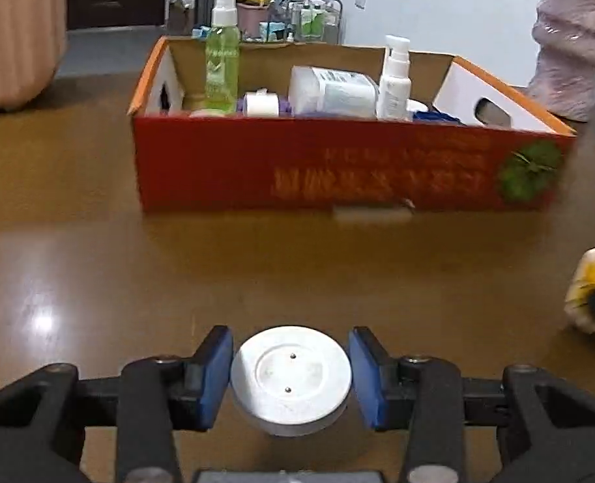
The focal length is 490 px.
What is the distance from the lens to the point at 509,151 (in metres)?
0.323

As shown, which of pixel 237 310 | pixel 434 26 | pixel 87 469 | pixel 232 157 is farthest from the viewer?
pixel 434 26

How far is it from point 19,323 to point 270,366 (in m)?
0.161

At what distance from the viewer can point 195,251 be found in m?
0.286

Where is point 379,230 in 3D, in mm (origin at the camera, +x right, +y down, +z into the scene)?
(54, -7, 321)

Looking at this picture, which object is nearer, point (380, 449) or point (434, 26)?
point (380, 449)

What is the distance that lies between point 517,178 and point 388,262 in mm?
132

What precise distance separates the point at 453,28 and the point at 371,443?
4.309ft

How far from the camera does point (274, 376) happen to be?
5.14 inches

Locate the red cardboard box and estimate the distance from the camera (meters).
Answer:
(348, 168), 0.314 meters

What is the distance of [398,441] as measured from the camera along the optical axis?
19.2cm

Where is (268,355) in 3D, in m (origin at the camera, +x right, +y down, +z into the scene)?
(-0.008, 0.032, 0.135)

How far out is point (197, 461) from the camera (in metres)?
0.176

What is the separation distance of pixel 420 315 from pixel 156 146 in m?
0.183

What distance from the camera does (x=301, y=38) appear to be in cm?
190.8

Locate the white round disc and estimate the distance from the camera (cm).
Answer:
(290, 381), 13.0 cm

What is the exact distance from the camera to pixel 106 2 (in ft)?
12.969

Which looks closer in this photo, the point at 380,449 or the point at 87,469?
the point at 87,469

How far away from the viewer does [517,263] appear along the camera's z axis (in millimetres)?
305

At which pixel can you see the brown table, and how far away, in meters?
[35,253], 0.266 meters
